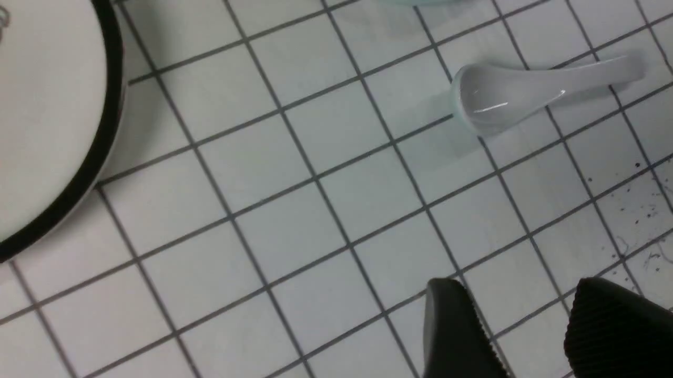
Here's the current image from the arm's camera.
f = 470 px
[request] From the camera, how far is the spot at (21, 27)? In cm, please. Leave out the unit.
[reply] 21.5
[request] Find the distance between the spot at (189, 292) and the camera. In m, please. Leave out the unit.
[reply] 0.228
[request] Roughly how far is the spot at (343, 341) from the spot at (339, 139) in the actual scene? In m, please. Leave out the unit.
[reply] 0.105
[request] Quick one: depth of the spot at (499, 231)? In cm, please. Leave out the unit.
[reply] 26.6
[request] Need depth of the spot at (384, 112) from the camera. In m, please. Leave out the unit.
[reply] 0.257
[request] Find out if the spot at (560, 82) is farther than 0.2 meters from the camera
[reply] yes
